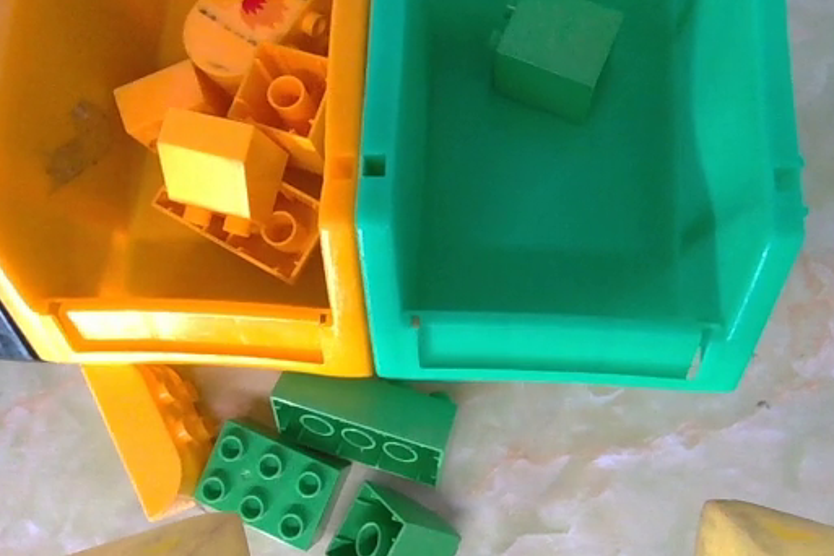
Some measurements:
Up or down in the image: which way must the yellow-orange bin located at (99,277) move to reach the yellow-orange lego located at (221,166)?
a) up b) down
Answer: a)
Toward the yellow-orange lego located at (221,166), how far does the green brick located at (280,485) need to go in each camera direction: left/right, up/down, forward/back?
a) left 12 millimetres, down 112 millimetres and back 25 millimetres b) left 12 millimetres, up 112 millimetres and back 25 millimetres
Answer: b)
Is the green brick located at (280,485) too wide to go between the gripper's fingers at their full opening of 20 millimetres?
a) No b) Yes
Answer: b)
To reach the green brick located at (280,485), which way would the yellow-orange bin located at (99,277) need to slide across the image, right or left?
a) right b) left
Answer: a)
Based on the image, is the yellow-orange lego located at (221,166) more than 17 millimetres across?
a) Yes b) No
Answer: a)
